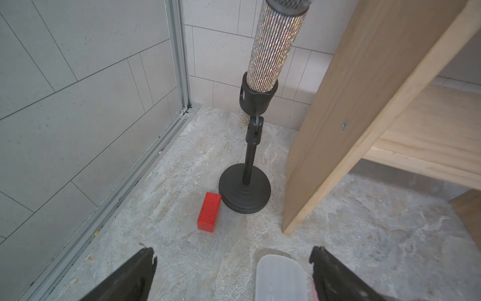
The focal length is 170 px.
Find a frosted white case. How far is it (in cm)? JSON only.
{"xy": [281, 276], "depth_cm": 26.2}
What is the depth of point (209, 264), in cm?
26.5
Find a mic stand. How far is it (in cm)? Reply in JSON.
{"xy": [244, 192], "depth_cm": 33.3}
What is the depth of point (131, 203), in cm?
31.9
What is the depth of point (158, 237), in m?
0.28
